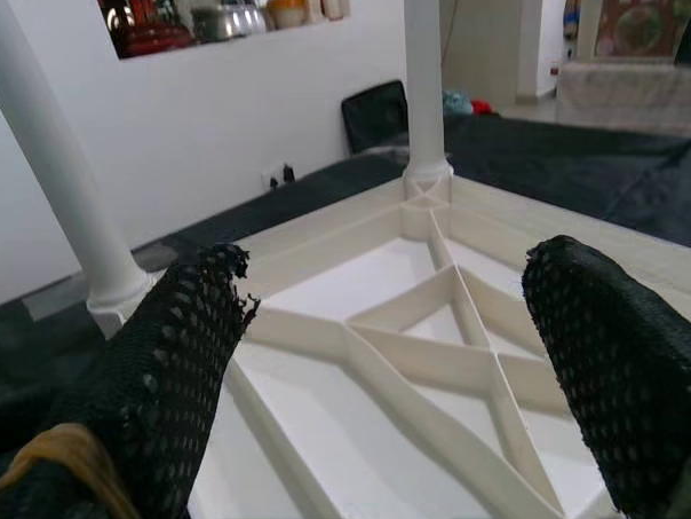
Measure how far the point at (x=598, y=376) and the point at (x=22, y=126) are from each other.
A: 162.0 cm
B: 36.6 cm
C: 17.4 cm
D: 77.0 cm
B
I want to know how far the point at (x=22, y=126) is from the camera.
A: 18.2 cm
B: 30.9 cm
B
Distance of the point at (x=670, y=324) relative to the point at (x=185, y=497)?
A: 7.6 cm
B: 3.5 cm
A
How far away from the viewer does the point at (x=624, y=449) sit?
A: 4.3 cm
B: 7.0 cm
B
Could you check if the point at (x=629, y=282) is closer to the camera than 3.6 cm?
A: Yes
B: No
B
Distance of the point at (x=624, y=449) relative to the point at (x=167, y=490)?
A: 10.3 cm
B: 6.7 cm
B
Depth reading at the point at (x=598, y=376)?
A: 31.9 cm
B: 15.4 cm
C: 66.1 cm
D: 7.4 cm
D
